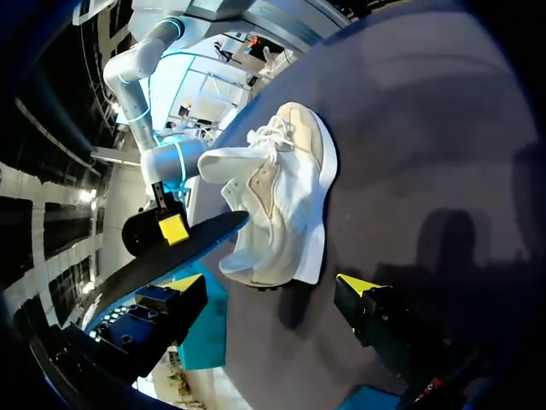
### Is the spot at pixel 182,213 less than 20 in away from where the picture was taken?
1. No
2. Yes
2

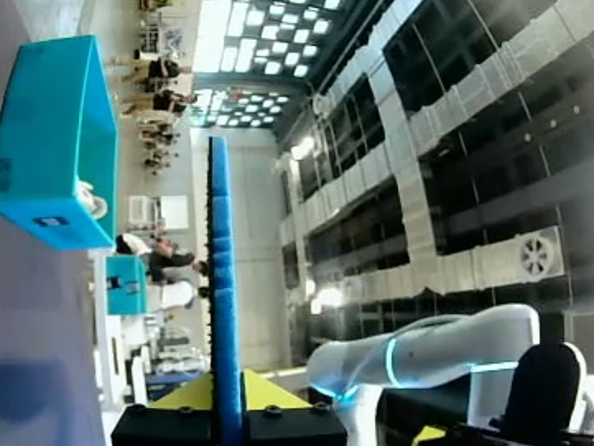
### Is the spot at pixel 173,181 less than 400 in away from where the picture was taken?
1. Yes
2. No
1

